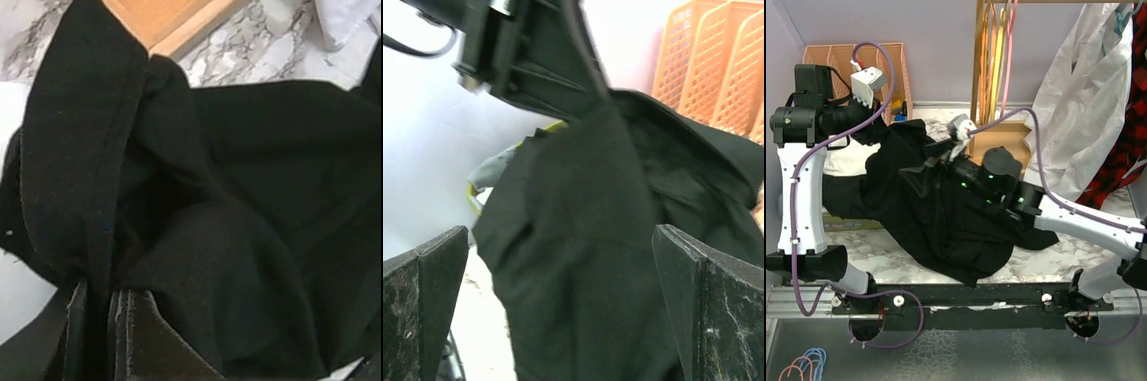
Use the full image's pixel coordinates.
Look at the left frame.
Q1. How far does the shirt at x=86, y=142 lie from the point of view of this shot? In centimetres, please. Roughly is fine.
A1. Around 15 centimeters.

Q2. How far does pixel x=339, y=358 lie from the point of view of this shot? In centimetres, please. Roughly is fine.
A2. Around 49 centimeters.

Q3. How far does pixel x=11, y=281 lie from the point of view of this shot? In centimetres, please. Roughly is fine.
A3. Around 32 centimeters.

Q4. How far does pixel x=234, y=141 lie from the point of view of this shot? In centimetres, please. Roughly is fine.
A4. Around 53 centimeters.

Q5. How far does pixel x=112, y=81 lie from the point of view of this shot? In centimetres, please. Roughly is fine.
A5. Around 17 centimeters.

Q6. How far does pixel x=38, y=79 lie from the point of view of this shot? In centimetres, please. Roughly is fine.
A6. Around 17 centimeters.

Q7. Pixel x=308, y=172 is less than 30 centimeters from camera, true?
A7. No.

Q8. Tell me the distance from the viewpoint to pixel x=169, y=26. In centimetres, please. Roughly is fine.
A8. Around 55 centimeters.

